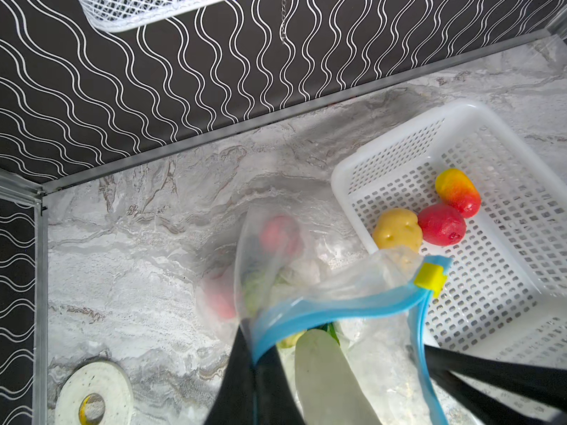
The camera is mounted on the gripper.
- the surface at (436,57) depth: 549mm.
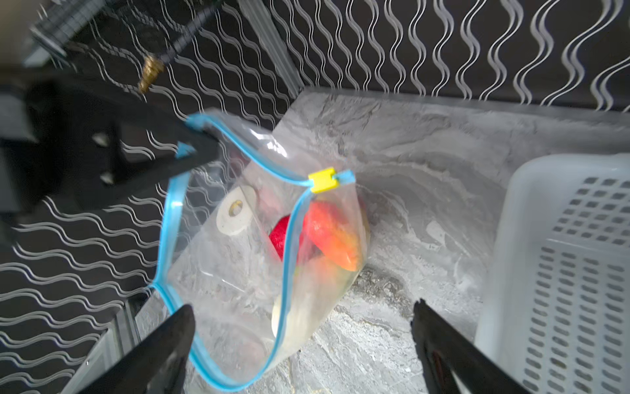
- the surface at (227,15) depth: 524mm.
